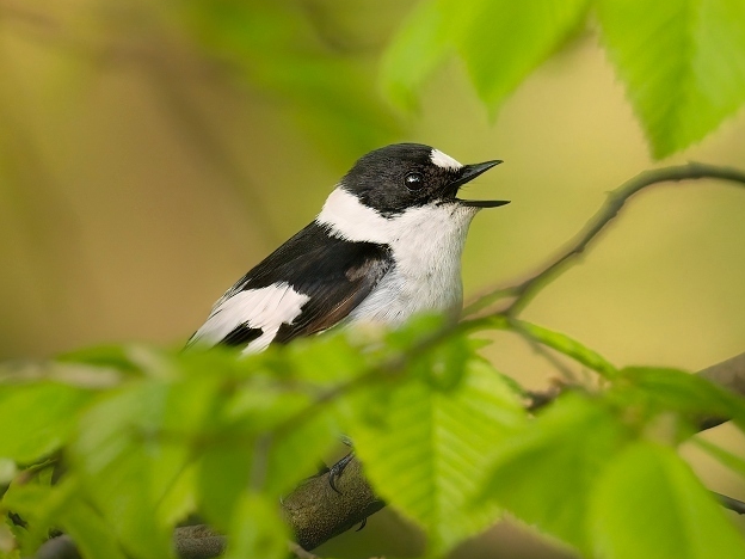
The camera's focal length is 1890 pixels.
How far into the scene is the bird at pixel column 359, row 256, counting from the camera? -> ~0.480 metres
